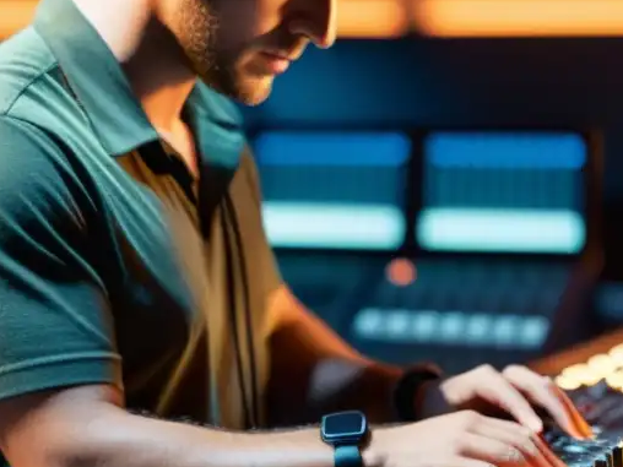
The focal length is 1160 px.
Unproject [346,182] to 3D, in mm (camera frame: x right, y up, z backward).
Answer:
(71, 104, -2342)

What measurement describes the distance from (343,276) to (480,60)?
2.09 feet

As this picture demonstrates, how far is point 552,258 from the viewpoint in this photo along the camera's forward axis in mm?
2189

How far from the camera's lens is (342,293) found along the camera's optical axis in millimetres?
2195

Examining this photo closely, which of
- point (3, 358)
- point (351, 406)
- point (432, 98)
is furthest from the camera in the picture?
point (432, 98)

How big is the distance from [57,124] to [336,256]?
138 cm

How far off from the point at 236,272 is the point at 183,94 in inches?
8.5

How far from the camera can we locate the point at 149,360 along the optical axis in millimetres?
1049

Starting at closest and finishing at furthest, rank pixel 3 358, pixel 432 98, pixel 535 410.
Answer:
pixel 3 358, pixel 535 410, pixel 432 98

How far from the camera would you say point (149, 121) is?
42.4 inches

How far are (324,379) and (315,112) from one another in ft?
4.84

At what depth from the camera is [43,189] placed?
2.97 ft

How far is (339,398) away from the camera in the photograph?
4.30 feet

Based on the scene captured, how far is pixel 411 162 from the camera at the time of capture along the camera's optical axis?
90.5 inches

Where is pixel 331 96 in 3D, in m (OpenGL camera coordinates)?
(0.05, 0.32, -2.71)

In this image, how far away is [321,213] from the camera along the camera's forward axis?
235 cm

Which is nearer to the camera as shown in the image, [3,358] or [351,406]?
[3,358]

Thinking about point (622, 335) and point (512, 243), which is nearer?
point (622, 335)

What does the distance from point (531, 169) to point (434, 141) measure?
20cm

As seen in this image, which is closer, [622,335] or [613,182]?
[622,335]

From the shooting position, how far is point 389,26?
265 centimetres

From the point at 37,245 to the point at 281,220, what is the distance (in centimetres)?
150

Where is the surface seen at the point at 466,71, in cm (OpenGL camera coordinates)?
(35, 36, -258)
